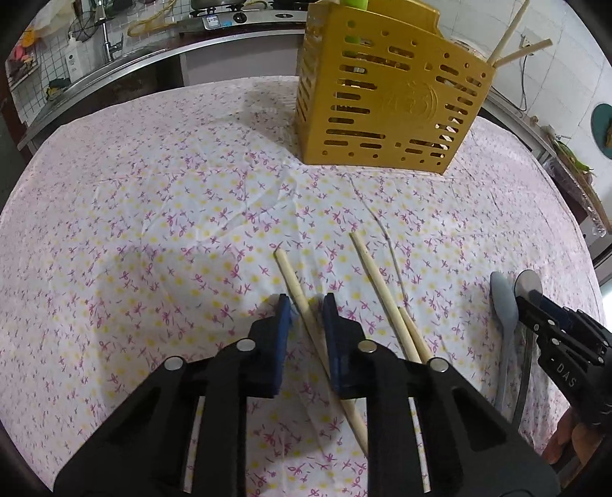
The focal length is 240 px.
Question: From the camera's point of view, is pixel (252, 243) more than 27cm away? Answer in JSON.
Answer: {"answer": false}

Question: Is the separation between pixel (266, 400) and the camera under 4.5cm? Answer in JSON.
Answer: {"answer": false}

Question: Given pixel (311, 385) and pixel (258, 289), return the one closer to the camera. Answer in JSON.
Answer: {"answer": "pixel (311, 385)"}

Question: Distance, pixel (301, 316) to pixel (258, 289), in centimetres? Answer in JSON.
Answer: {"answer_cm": 2.8}

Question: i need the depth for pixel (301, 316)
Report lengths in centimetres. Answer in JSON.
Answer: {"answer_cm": 12.1}

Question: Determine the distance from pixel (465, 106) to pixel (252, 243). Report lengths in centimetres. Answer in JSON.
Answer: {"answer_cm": 20.2}

